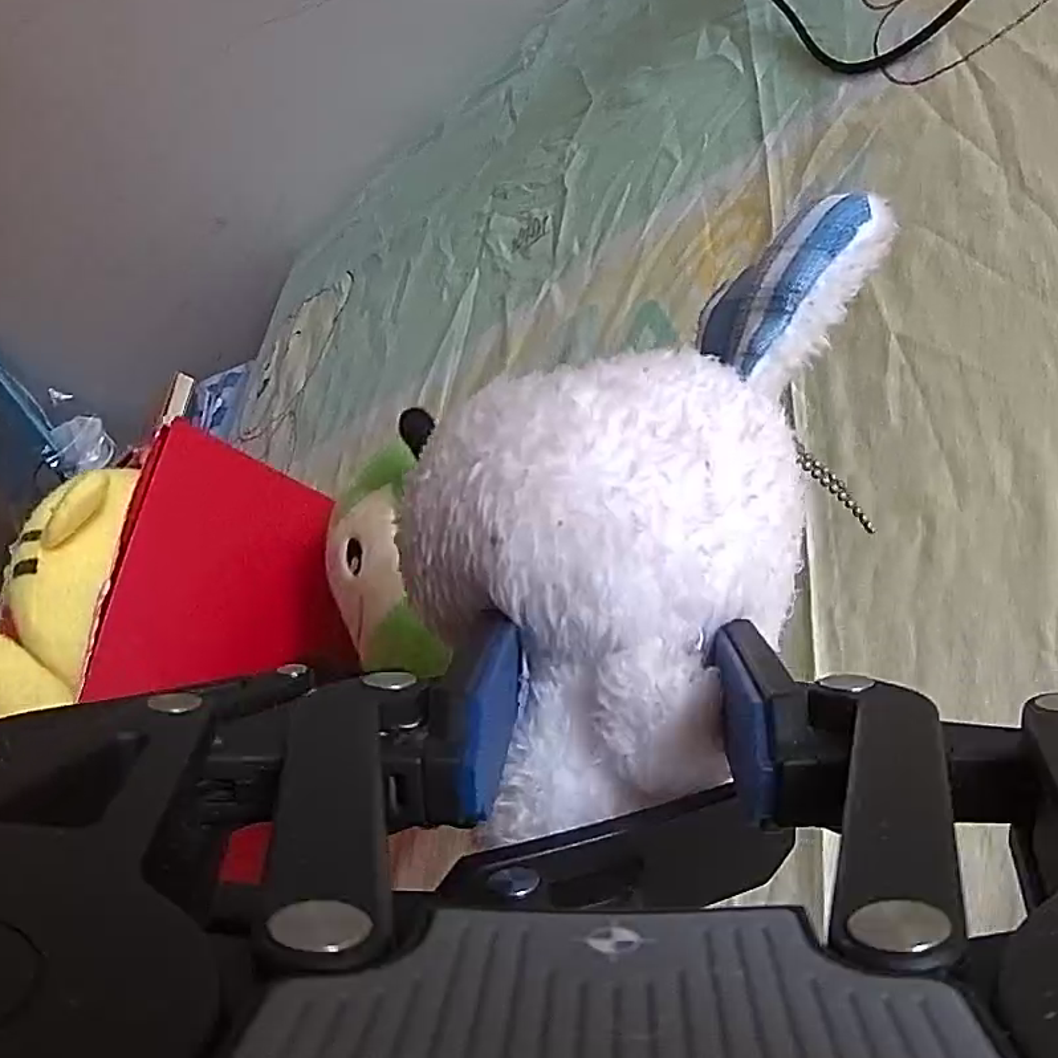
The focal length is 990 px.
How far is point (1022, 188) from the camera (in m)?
0.263
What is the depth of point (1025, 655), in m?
0.199
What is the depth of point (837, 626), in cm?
24.4
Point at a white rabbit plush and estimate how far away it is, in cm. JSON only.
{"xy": [625, 501], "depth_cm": 13.4}
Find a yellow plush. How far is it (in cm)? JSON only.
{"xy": [28, 658], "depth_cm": 28.8}
